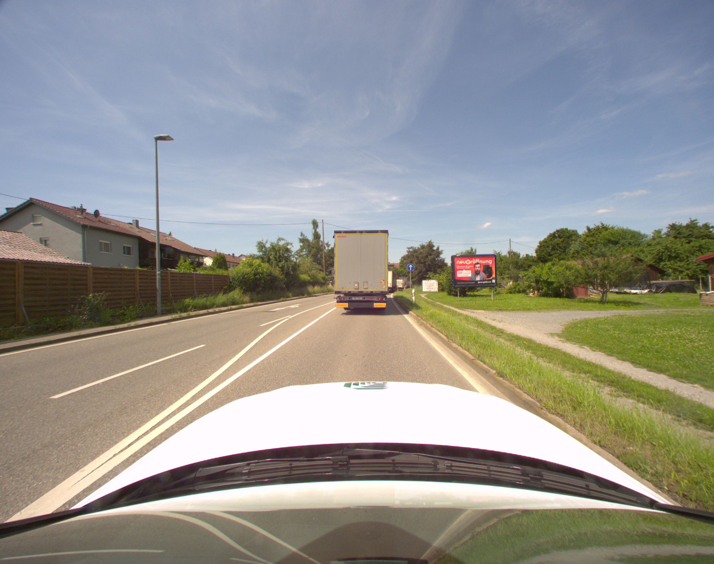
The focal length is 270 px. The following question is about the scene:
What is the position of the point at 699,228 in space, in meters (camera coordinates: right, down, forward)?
(56.64, -8.61, 44.86)

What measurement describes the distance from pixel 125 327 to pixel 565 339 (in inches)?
559

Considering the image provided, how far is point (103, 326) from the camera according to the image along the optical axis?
9.25m

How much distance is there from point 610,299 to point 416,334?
24.0 m

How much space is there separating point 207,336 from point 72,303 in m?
5.34

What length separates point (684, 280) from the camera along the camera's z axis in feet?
101

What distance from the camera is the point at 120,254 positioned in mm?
30717

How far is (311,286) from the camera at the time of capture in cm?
3470

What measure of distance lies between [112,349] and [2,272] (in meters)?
4.25

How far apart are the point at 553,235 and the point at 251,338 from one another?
2764 inches

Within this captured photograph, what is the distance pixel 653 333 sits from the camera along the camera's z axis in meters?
8.24

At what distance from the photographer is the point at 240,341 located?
7.11m

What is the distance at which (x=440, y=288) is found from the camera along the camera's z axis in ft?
133

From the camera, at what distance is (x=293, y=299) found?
2403cm

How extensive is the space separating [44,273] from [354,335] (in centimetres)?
965

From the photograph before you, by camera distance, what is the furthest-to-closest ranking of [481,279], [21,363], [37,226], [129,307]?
[37,226] > [481,279] > [129,307] > [21,363]

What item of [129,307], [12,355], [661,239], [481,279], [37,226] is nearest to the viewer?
[12,355]

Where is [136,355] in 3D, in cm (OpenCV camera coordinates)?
(-491, 161, 582)

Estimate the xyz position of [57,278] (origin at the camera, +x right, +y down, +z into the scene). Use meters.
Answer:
(-9.70, -0.07, 8.50)

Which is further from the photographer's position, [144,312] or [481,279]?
[481,279]

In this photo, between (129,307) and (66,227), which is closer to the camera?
(129,307)

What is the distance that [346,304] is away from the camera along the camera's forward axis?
1269cm

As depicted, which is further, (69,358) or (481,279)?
(481,279)
